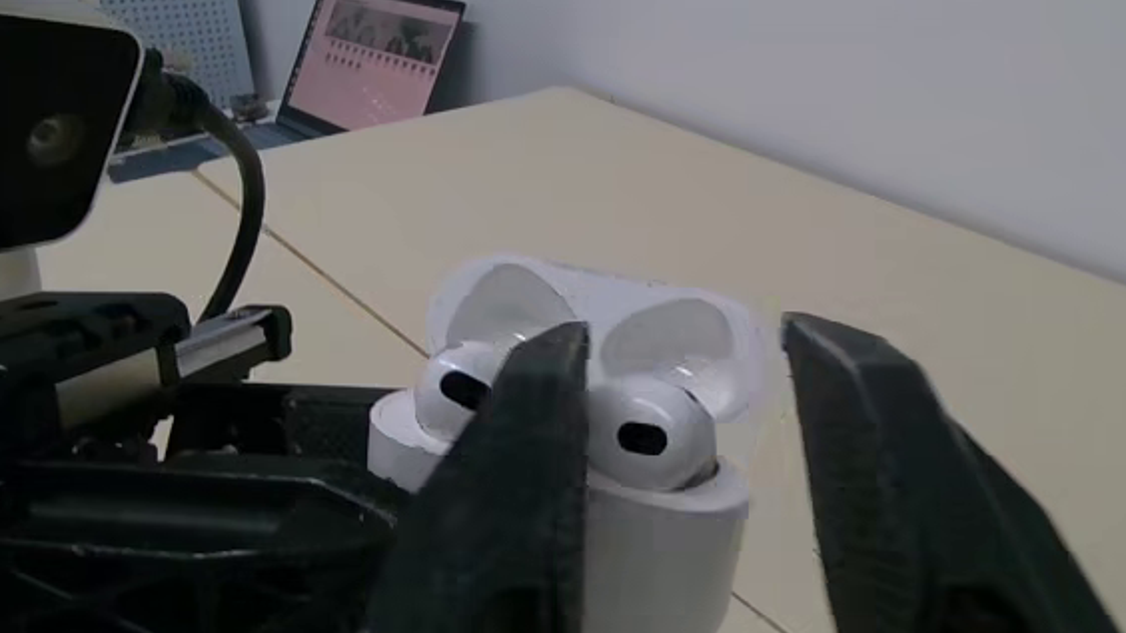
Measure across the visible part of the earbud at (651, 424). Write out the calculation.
True size ~ 1.3 cm
Edges: (651, 378), (651, 488)
Size in pixels = 488 - 378 = 110 px
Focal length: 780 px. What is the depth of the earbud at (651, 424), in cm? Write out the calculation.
Distance from the camera = focal length * true size / size in pixels = 780 * 1.3 / 110 = 9.2 cm
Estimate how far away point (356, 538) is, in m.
0.09
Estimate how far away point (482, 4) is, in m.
0.93
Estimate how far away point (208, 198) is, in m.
0.56
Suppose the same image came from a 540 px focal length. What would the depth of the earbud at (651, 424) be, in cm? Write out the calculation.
Distance from the camera = focal length * true size / size in pixels = 540 * 1.3 / 110 = 6.4 cm
